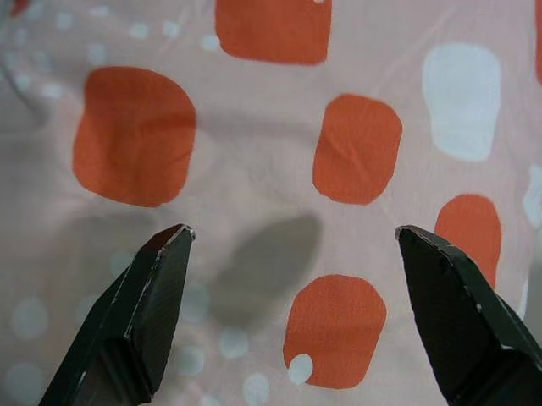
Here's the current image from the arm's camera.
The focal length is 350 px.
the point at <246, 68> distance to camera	15.0 centimetres.
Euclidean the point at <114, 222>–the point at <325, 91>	10.5 centimetres.
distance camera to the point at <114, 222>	13.6 centimetres.
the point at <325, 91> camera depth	15.3 centimetres.
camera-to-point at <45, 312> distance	12.2 centimetres.
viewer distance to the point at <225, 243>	14.0 centimetres.
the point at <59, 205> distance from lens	12.9 centimetres.
